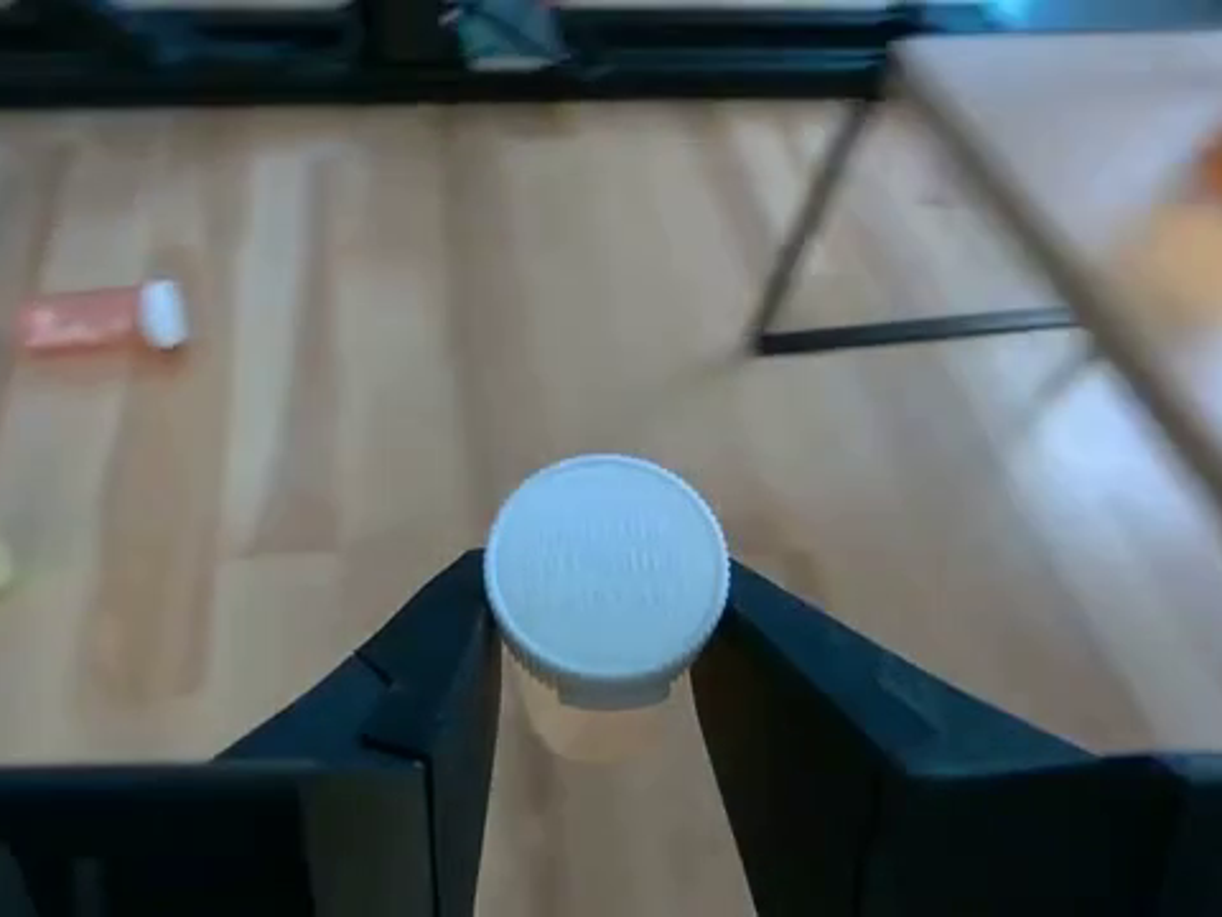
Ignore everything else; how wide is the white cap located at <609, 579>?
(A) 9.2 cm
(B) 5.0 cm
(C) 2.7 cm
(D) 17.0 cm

C

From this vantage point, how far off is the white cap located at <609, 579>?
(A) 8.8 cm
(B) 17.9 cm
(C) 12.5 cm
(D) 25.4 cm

A

